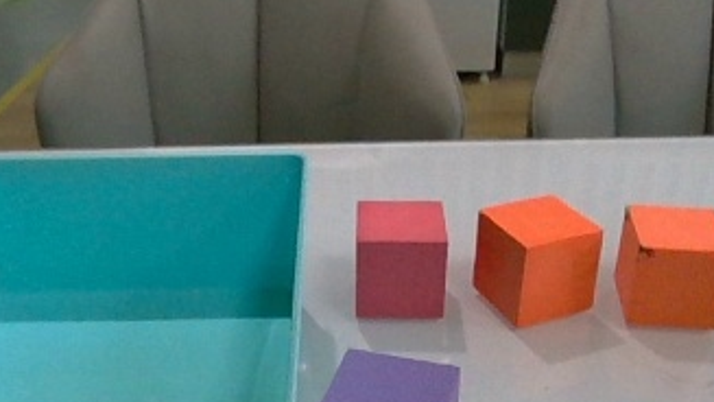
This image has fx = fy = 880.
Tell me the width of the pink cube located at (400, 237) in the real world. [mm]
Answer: Close to 57 mm.
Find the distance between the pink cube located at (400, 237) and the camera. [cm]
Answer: I'd estimate 55.6 cm.
